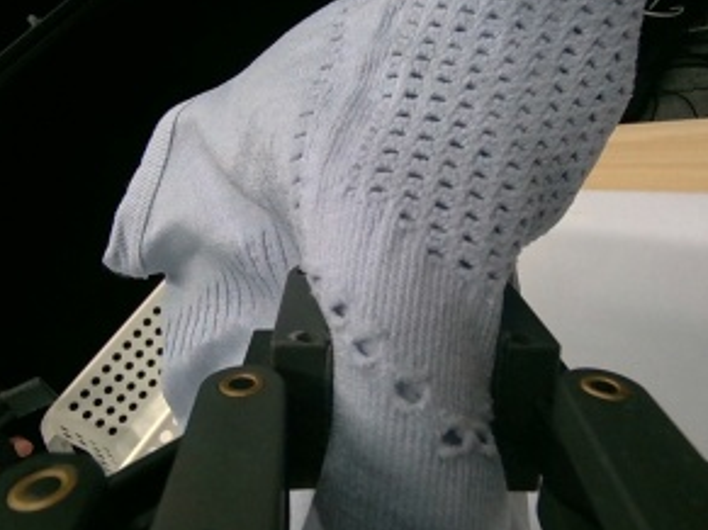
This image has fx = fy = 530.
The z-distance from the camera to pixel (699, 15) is 1501 mm.
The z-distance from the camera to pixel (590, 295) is 329 mm.
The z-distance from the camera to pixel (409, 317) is 79 mm.
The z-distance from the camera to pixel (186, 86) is 1126 mm.
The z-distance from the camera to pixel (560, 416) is 70 mm.
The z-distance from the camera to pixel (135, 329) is 505 mm.
